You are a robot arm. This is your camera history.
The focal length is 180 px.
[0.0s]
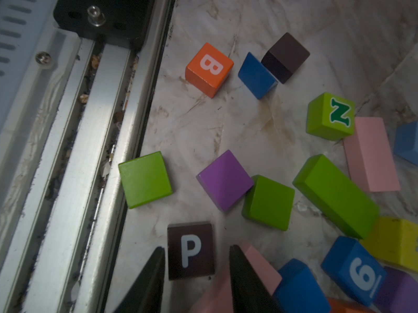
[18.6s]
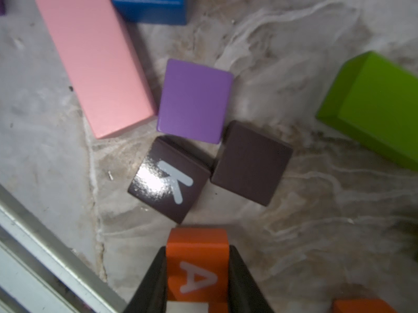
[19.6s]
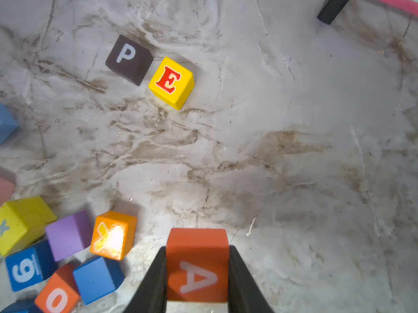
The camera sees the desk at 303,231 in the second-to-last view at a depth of one hundred four millimetres.
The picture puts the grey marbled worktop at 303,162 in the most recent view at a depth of one hundred fifty-nine millimetres.
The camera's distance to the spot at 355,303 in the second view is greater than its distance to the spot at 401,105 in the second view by twenty-eight millimetres.
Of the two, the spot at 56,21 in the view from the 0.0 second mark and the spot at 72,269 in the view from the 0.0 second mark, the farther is the spot at 56,21 in the view from the 0.0 second mark.
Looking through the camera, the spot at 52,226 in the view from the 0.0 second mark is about one hundred eleven millimetres away.
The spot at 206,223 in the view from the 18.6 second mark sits ninety-nine millimetres from the camera.
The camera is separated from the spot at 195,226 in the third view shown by one hundred fifty-seven millimetres.
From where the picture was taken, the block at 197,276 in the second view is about eighty-two millimetres away.
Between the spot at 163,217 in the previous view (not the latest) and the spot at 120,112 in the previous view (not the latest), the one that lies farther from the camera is the spot at 163,217 in the previous view (not the latest).
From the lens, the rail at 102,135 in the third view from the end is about one hundred thirty millimetres away.
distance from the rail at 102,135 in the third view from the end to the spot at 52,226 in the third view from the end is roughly sixty-six millimetres
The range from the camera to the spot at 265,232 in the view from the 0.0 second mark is one hundred thirty-eight millimetres.
